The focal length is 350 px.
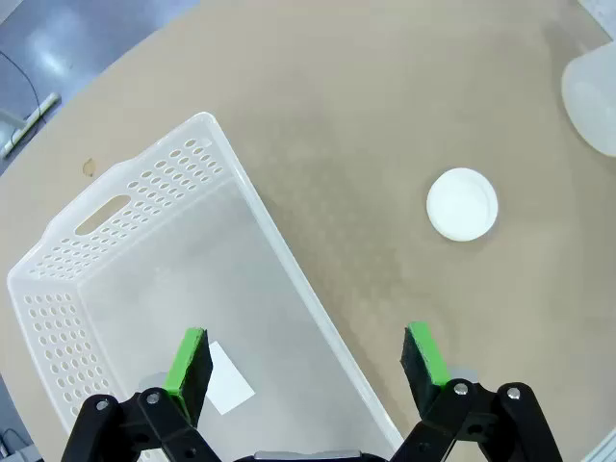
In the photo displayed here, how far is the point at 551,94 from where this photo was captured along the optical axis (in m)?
0.249

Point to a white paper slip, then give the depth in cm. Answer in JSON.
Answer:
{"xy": [226, 378], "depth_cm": 24.6}

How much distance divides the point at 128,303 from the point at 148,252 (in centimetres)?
4.8

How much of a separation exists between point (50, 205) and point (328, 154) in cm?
28.0

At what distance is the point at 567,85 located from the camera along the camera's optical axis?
0.783 ft

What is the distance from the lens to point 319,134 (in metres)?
0.264

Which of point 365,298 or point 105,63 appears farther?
point 105,63

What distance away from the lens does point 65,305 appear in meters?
0.245

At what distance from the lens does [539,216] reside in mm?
238

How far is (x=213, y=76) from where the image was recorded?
28.2 cm

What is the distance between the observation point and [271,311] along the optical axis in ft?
0.817

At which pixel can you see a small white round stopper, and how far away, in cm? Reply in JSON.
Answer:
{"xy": [462, 202], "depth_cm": 23.7}

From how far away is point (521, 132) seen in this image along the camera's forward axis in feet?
0.813

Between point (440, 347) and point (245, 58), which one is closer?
point (440, 347)

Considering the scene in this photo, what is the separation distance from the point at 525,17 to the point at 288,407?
43.5 centimetres

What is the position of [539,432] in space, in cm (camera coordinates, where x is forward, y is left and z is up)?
(6.8, -6.2, -5.2)

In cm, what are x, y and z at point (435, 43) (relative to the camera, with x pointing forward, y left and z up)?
(26.5, -11.6, 17.5)

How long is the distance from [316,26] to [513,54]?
191 mm

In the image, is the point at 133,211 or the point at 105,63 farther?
the point at 105,63
